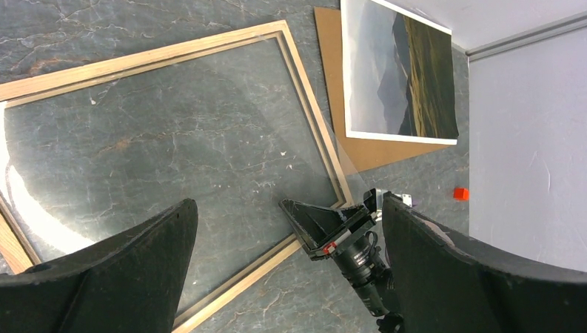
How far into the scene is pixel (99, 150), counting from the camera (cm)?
37
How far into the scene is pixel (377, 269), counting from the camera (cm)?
43
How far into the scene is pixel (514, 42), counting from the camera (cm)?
83
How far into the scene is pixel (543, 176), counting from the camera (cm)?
76
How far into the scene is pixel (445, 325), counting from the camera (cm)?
9
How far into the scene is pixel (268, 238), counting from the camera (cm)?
49
